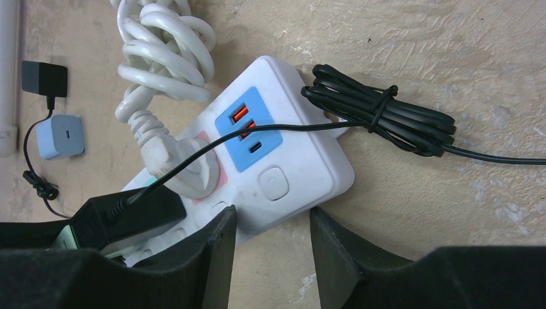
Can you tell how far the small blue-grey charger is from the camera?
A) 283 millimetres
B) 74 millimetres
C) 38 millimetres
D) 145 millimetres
A) 283 millimetres
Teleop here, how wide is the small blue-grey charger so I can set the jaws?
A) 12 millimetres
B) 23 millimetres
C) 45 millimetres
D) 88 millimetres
C) 45 millimetres
